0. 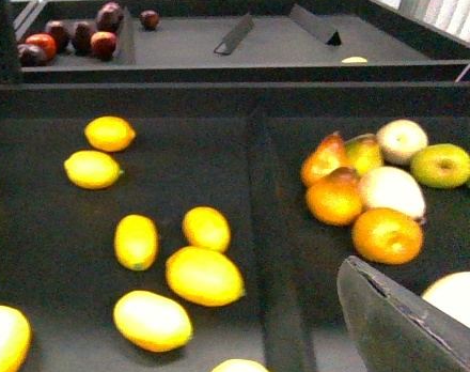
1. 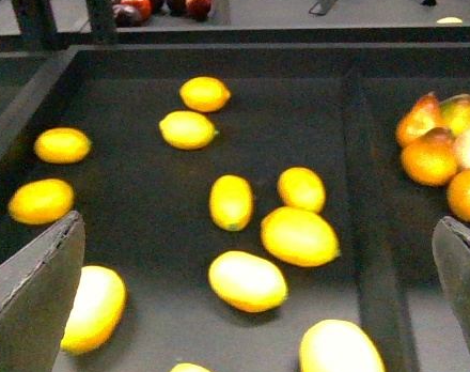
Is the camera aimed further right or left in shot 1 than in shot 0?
left
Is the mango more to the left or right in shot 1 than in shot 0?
right
